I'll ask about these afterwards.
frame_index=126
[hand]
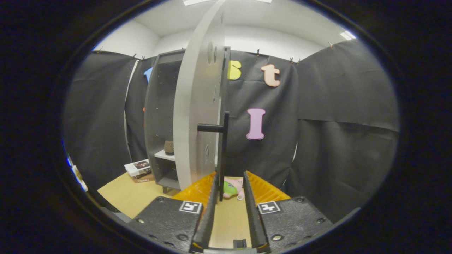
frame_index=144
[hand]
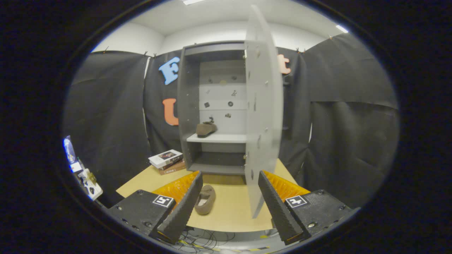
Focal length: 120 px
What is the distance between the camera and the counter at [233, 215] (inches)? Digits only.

14.7

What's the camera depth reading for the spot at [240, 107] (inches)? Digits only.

31.0

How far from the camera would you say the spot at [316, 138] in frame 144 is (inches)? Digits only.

36.5

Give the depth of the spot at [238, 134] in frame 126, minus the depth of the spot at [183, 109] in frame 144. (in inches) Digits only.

18.0

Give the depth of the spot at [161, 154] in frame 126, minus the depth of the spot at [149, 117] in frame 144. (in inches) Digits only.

-18.0

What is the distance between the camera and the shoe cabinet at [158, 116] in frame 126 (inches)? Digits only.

21.9

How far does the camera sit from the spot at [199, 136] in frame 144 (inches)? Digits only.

25.3

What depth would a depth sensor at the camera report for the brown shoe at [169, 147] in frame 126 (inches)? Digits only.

21.2

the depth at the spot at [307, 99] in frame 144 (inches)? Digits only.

38.0

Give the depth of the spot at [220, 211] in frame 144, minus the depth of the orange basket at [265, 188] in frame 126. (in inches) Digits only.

11.8

